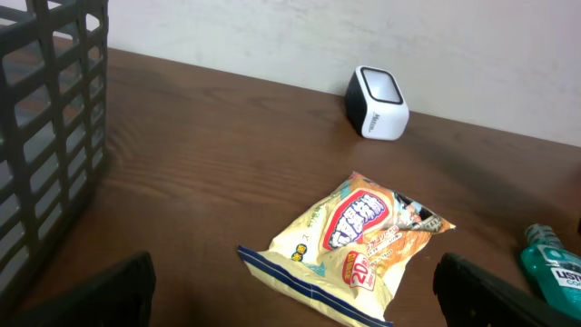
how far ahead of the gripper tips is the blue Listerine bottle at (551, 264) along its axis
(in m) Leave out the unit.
0.179
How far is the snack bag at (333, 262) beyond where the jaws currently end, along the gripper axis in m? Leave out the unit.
0.120
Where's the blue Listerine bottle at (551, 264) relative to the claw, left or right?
right
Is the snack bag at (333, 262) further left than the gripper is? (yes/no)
No.
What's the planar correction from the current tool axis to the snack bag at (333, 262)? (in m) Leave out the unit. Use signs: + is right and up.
[0.036, -0.115]
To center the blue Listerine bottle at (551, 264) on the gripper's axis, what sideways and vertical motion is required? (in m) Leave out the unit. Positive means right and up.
[0.296, -0.178]
